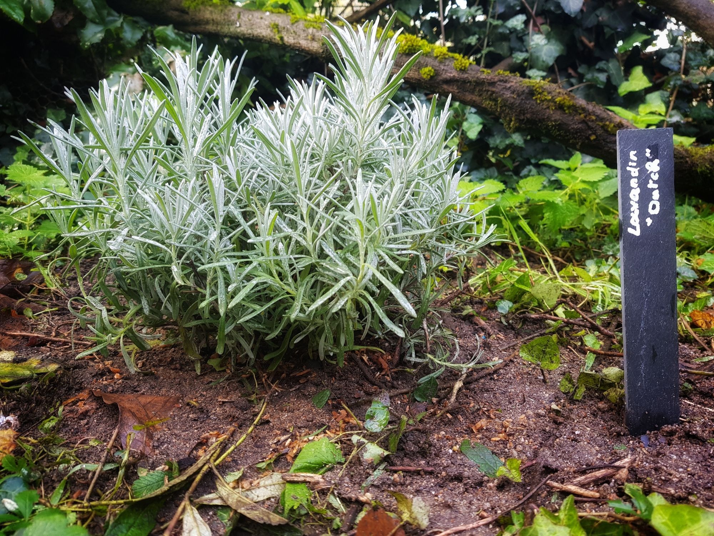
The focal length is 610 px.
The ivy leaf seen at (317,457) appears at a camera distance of 15 inches.
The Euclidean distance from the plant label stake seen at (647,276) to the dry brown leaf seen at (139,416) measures 14 inches.
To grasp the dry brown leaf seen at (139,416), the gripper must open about 2 inches.
